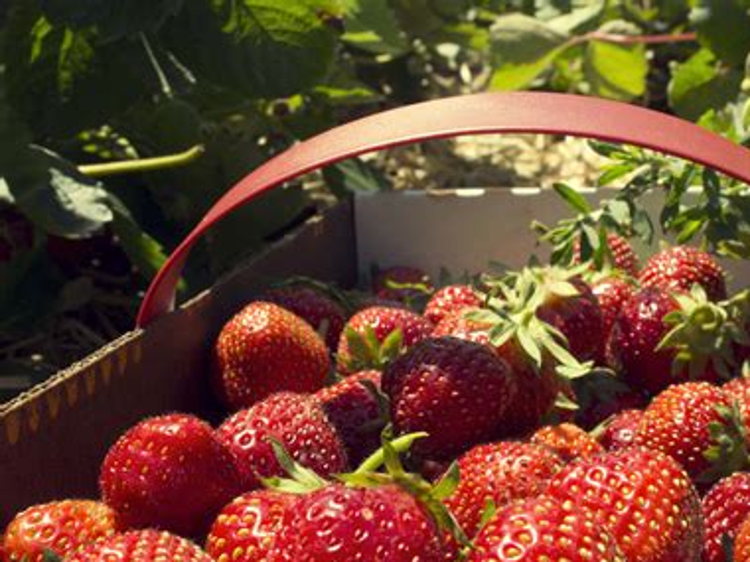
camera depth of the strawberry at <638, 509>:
49.7cm
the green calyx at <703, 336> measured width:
2.8cm
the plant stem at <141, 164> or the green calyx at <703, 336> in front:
The green calyx
